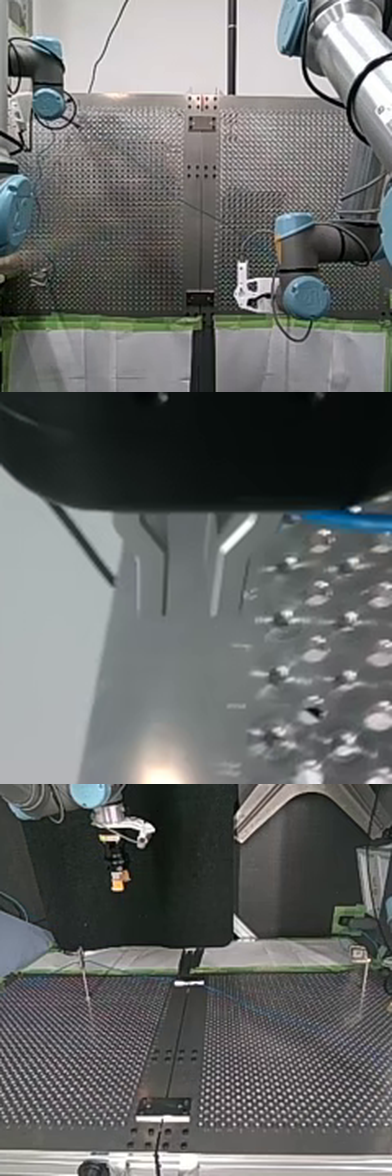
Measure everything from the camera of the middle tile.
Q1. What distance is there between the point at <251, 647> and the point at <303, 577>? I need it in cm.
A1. 3.0 centimetres

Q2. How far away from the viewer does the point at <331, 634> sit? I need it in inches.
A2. 9.3 inches

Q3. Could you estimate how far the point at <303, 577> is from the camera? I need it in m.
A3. 0.247 metres

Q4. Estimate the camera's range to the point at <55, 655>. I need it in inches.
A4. 40.3 inches

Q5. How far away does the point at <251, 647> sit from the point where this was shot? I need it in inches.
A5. 9.4 inches

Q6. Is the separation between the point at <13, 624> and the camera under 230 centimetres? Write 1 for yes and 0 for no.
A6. 1

